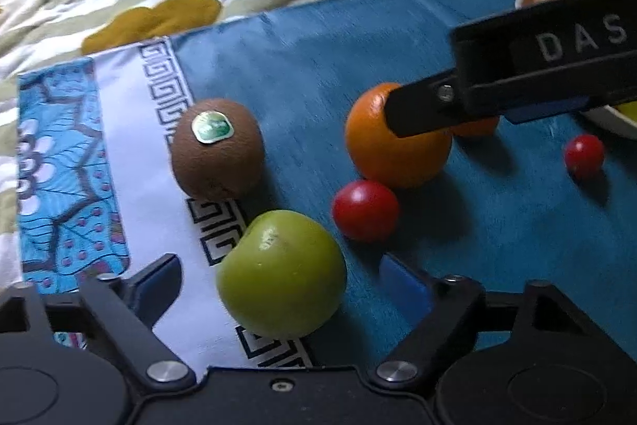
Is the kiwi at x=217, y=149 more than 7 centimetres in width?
No.
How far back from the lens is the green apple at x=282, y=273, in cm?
The green apple at x=282, y=273 sits 11.5 centimetres from the camera.
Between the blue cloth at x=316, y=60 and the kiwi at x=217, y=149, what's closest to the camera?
Between the blue cloth at x=316, y=60 and the kiwi at x=217, y=149, the one closer to the camera is the kiwi.
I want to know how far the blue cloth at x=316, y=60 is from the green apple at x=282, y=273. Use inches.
The distance of the blue cloth at x=316, y=60 from the green apple at x=282, y=273 is about 7.9 inches.
